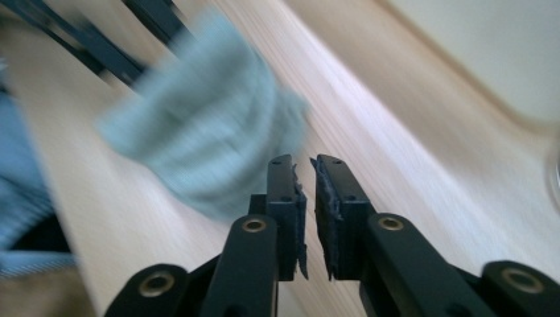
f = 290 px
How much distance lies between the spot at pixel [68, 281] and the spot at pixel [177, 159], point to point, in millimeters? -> Around 134 millimeters
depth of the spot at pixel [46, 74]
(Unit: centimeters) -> Around 18.3 centimeters
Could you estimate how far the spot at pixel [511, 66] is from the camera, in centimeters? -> Around 13.3 centimeters
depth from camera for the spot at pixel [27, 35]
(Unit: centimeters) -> Around 19.5 centimeters
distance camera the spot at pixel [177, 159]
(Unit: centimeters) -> Around 13.0 centimeters
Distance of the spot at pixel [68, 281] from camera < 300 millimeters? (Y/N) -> Y
